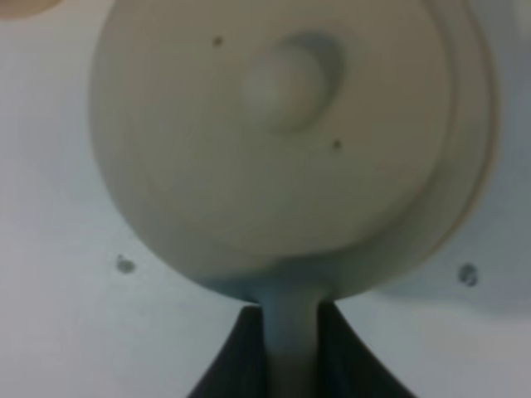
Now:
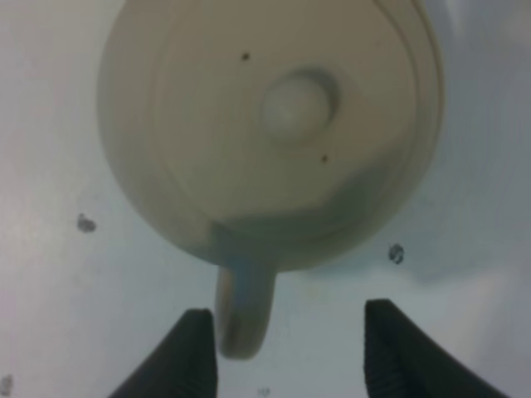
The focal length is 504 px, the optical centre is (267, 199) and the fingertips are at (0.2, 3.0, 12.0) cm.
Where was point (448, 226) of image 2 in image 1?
out of view
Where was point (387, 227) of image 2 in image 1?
[453, 245]
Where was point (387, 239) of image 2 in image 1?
[456, 257]
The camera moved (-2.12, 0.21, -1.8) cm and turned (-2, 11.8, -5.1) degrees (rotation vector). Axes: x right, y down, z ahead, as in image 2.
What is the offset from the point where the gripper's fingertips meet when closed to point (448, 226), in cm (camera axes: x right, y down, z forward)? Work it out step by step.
Match in image 1: out of view, so can't triangulate
Estimated depth ≈ 19.1 cm
Right of the camera = (x − centre x) × depth ÷ focal length = (448 − 267) × 19.1 ÷ 504 = 6.9 cm
Down from the camera = (y − centre y) × depth ÷ focal length = (226 − 199) × 19.1 ÷ 504 = 1.0 cm
From the fingertips = (right, down, depth) − fingertips = (6.9, 1.0, 19.1) − (0.2, 3.0, 12.0) = (6.7, -2.0, 7.1) cm
Would the fingertips close on that exact spot? no
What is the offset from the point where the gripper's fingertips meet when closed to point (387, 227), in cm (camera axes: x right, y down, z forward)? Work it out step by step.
Match in image 1: (453, 245)
Lens distortion: small
Without the rotation = (453, 245) rotated by (2, -11.8, 5.1) degrees = (338, 236)
Disparity in x = 338 − 387 = -49 px
Pixels from centre = 338 − 267 = 71 px
Depth = (focal length × move right − pixels from centre × move ahead) ÷ disparity = (504 × (-2.12) − 71 × (-1.8)) ÷ (-49) = (-1068.48 − (-127.8)) ÷ (-49) = -940.68 ÷ (-49) = 19.2 cm
Right of the camera = (x − centre x) × depth ÷ focal length = (387 − 267) × 19.2 ÷ 504 = 4.6 cm
Down from the camera = (y − centre y) × depth ÷ focal length = (227 − 199) × 19.2 ÷ 504 = 1.1 cm
From the fingertips = (right, down, depth) − fingertips = (4.6, 1.1, 19.2) − (0.2, 3.0, 12.0) = (4.4, -1.9, 7.2) cm
Would the fingertips close on that exact spot? no
